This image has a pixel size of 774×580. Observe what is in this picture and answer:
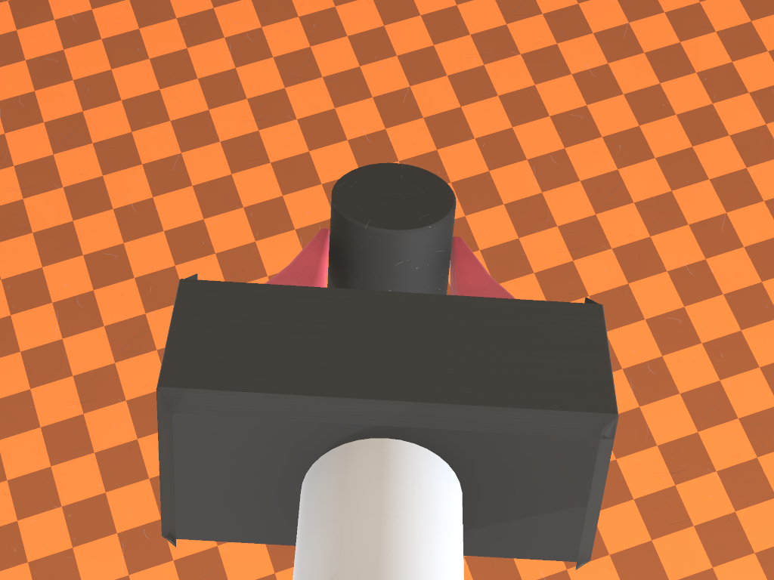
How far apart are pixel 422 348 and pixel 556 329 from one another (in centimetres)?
4.1

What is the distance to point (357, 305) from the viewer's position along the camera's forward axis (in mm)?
468

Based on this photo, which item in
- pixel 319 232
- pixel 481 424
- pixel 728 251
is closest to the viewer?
pixel 481 424

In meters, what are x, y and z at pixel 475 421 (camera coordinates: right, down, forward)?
(0.024, 0.036, 0.435)

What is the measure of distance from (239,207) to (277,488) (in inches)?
48.15

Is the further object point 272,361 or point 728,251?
point 728,251

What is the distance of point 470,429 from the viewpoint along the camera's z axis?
1.427 feet

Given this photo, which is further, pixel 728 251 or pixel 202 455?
pixel 728 251

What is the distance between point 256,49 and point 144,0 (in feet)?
0.473

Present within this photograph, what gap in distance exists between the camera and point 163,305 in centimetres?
160.6

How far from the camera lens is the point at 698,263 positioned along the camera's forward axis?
1626 mm

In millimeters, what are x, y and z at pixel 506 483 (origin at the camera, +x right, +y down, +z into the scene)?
(34, 54, 447)

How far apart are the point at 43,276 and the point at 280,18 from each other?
396 millimetres

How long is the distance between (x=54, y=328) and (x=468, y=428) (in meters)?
1.213

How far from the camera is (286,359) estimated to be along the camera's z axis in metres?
0.447

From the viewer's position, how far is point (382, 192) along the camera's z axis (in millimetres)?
534

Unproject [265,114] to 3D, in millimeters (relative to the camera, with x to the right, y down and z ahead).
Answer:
(-130, -188, 1711)

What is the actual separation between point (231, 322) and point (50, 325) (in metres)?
1.176

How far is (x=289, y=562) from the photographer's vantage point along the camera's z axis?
58.42 inches

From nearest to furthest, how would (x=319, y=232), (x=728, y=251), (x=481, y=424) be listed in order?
1. (x=481, y=424)
2. (x=319, y=232)
3. (x=728, y=251)

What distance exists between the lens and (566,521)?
0.455 meters

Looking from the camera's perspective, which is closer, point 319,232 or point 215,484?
point 215,484

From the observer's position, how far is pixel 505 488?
0.448 metres
